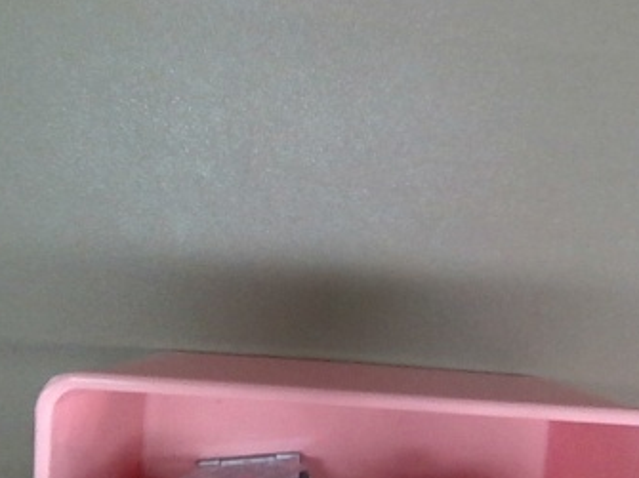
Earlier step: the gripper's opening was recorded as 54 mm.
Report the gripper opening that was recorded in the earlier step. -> The recorded gripper opening was 54 mm.
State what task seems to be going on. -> Unclear; perhaps picking from or placing into a container.
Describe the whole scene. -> A pink, open-topped container with rounded corners is partly visible along the bottom of the view, against a plain grey-brown surface. Inside it, near the bottom edge, is part of a greyish object with a dark, thin edge. The rest of the view is empty and slightly blurry.
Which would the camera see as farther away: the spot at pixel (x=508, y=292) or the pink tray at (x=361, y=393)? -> spot at pixel (x=508, y=292)
